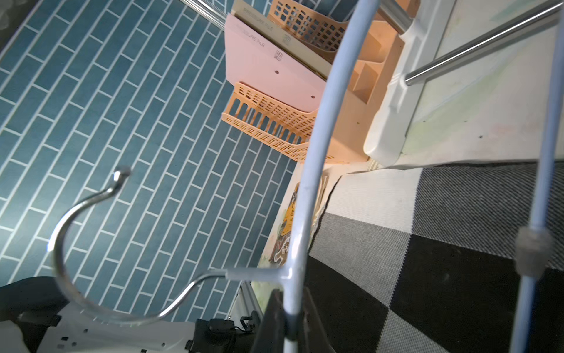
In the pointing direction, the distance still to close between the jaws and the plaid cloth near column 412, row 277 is 7cm.
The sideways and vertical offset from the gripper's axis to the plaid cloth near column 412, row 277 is 12cm to the right and 7cm down.
